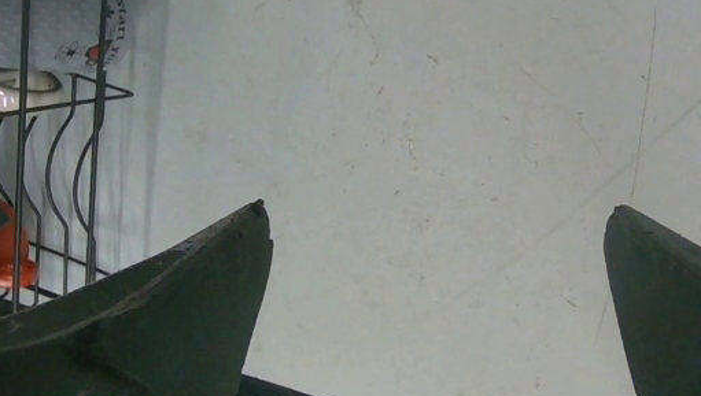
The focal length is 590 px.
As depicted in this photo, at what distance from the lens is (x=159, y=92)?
417mm

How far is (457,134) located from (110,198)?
0.869ft

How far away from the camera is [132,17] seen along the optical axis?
0.41 meters

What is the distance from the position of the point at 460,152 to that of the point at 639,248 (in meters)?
0.23

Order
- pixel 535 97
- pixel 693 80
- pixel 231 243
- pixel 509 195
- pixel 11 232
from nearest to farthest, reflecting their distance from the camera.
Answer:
1. pixel 231 243
2. pixel 693 80
3. pixel 535 97
4. pixel 509 195
5. pixel 11 232

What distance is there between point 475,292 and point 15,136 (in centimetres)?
36.1

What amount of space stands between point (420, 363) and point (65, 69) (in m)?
0.28

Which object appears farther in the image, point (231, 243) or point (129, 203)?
point (129, 203)

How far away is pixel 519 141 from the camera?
1.067 feet

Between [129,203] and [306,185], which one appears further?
[129,203]

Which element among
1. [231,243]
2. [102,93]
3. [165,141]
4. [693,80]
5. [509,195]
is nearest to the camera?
[231,243]

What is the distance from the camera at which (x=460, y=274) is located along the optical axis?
36.2cm

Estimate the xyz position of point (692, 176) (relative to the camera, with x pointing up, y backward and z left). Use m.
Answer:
(0.011, -0.291, -0.182)

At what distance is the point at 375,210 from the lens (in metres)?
0.37

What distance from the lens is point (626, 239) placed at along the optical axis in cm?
12.7

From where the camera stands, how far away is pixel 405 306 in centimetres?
38.3

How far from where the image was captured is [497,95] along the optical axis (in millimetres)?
323

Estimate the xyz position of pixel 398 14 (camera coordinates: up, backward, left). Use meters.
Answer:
(0.106, -0.335, -0.028)

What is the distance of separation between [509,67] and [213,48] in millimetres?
192

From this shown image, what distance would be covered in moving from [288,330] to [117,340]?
0.35 meters

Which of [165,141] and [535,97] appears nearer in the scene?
[535,97]

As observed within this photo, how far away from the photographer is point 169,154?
427 mm

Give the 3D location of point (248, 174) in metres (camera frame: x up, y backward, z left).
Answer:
(0.016, -0.405, 0.065)
